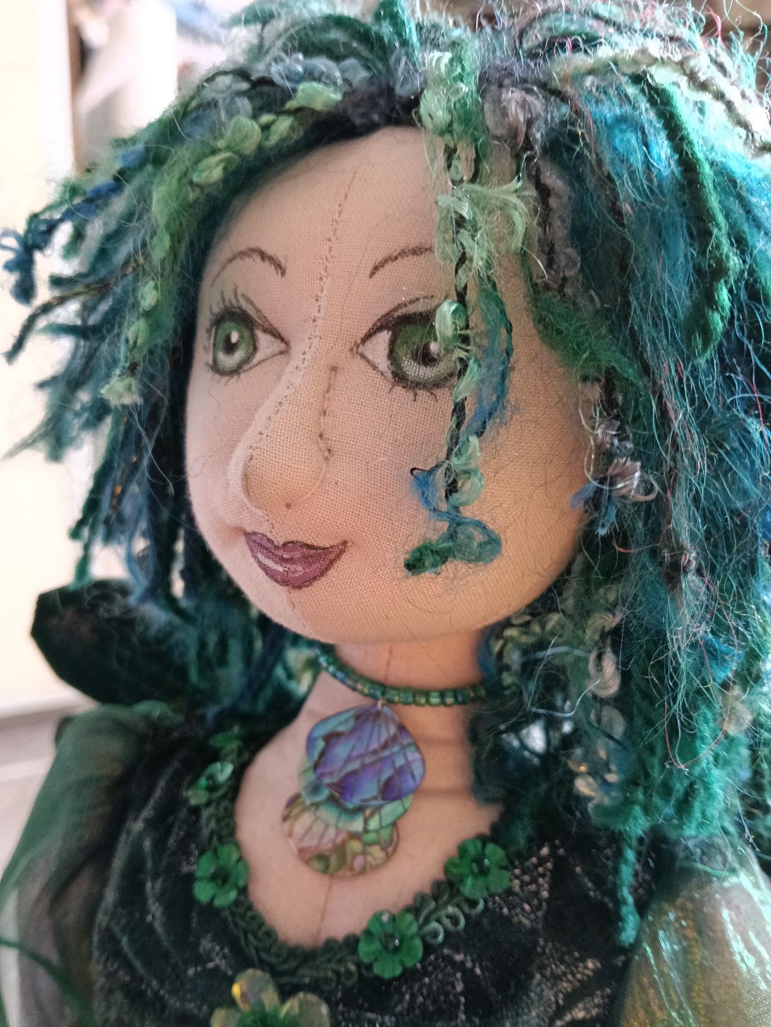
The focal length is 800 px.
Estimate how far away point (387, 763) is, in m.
0.16
